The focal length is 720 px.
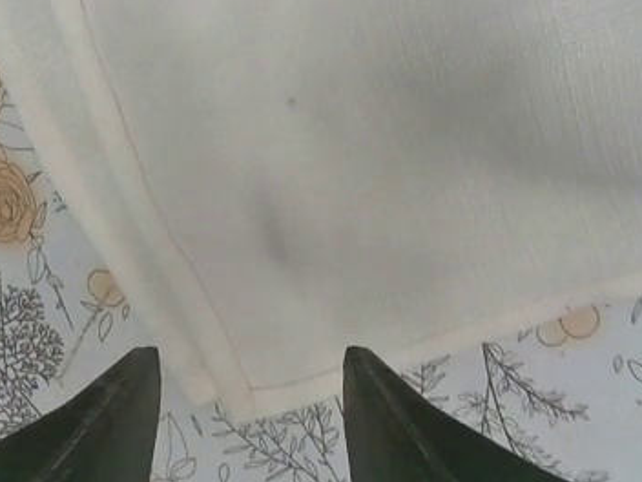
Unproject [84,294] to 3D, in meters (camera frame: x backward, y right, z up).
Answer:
(-0.217, -0.074, -0.017)

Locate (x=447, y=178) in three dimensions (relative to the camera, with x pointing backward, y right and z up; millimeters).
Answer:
(-189, 32, 16)

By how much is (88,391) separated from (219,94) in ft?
0.336

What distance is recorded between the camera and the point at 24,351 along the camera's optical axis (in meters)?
0.227

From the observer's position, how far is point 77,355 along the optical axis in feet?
0.735

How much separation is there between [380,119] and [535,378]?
83 mm

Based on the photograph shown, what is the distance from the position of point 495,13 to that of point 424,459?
12.2 cm

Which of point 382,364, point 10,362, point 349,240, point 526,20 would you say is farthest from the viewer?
point 10,362

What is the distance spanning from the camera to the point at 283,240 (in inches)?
7.90

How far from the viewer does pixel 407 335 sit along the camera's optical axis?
0.668 ft

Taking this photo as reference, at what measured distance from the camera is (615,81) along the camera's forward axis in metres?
0.176

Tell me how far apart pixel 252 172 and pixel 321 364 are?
6.0 cm

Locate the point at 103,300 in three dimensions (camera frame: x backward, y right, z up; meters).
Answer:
(-0.216, -0.067, -0.018)

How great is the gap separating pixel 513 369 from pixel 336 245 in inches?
2.35

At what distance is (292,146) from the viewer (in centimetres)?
19.2

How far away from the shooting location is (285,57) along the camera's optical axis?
0.609 ft

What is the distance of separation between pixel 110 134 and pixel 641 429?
0.168 metres

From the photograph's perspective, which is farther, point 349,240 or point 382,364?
point 349,240

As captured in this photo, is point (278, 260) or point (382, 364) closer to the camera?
point (382, 364)

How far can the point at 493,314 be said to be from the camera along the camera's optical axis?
19.8cm

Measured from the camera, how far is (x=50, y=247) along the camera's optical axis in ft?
0.701

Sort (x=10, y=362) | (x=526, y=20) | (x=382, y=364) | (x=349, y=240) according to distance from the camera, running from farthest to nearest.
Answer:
1. (x=10, y=362)
2. (x=349, y=240)
3. (x=526, y=20)
4. (x=382, y=364)

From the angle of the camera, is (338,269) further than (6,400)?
No
